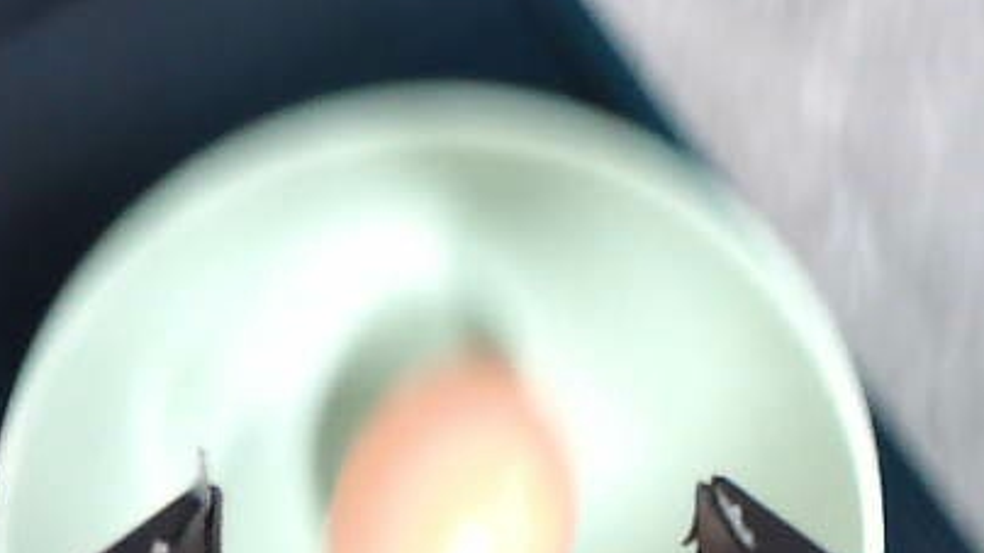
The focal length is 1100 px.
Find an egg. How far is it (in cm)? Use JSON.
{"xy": [451, 505], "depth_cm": 21.2}
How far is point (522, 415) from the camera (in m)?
0.221
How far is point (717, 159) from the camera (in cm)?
24.3
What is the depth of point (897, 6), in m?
0.252
